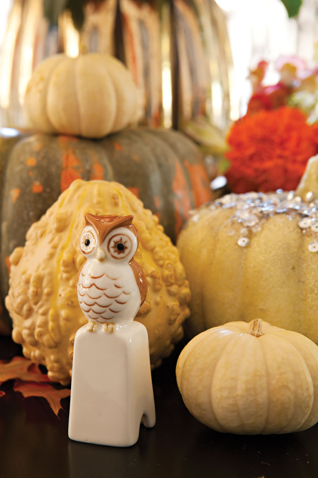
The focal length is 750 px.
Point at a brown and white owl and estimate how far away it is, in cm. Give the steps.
Pixel: (110, 272)
Edges: (108, 216), (110, 332)
Apparent size = √((110 − 108)² + (332 − 216)²) = 116 px
Real size ≈ 6.0 cm
Depth = focal length × real size / apparent size = 750 × 6.0 / 116 = 38.8 cm
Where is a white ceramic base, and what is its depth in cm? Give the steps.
Pixel: (110, 385)
Edges: (106, 444), (115, 325)
Apparent size = √((115 − 106)² + (444 − 325)²) = 119 px
Real size ≈ 6.4 cm
Depth = focal length × real size / apparent size = 750 × 6.4 / 119 = 40.3 cm
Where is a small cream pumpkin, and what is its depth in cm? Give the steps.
Pixel: (81, 96)
Edges: (26, 96), (137, 95)
Apparent size = √((137 − 26)² + (96 − 95)²) = 111 px
Real size ≈ 8.3 cm
Depth = focal length × real size / apparent size = 750 × 8.3 / 111 = 56.1 cm
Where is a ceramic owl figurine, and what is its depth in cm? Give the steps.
Pixel: (110, 338)
Edges: (110, 216), (110, 443)
Apparent size = 443 − 216 = 227 px
Real size ≈ 12.0 cm
Depth = focal length × real size / apparent size = 750 × 12.0 / 227 = 39.6 cm
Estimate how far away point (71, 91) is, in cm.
54.2
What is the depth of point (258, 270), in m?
0.480
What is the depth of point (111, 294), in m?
0.387
